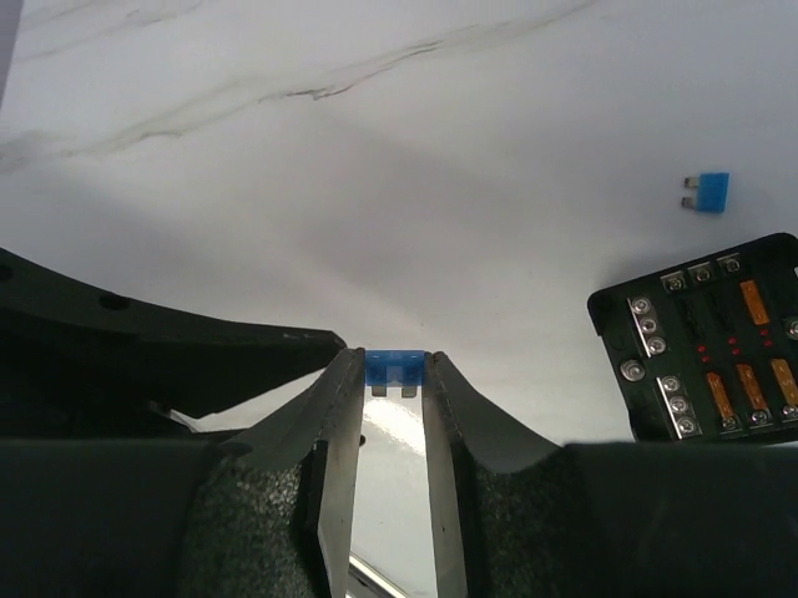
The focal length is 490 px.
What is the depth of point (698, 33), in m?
0.241
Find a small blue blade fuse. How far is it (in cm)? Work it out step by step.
Location: (389, 368)
Edge pixels: (395, 350), (395, 386)
Apparent size = 386 - 350 = 36 px
True size: about 1.0 cm
Distance = focal length * true size / apparent size = 490 * 1.0 / 36 = 13.6 cm
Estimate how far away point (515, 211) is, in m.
0.281
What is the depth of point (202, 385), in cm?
18.4
